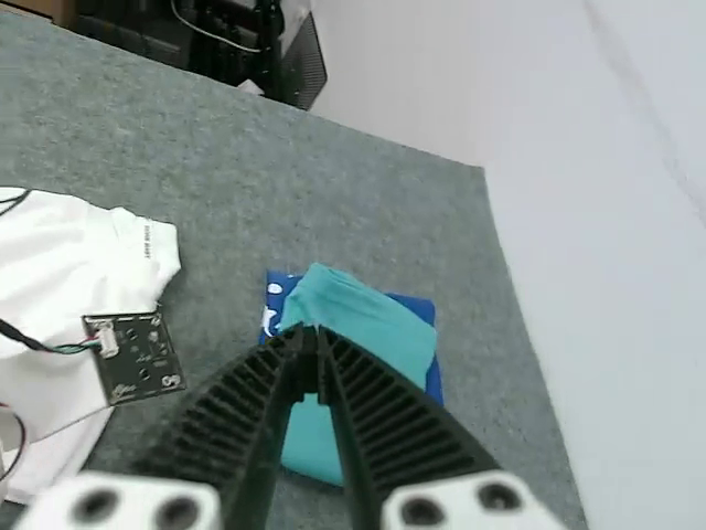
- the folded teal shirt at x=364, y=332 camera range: 17.0 inches.
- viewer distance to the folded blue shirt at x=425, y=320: 19.5 inches.
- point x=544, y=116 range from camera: 25.9 inches.
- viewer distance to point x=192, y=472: 3.3 inches.
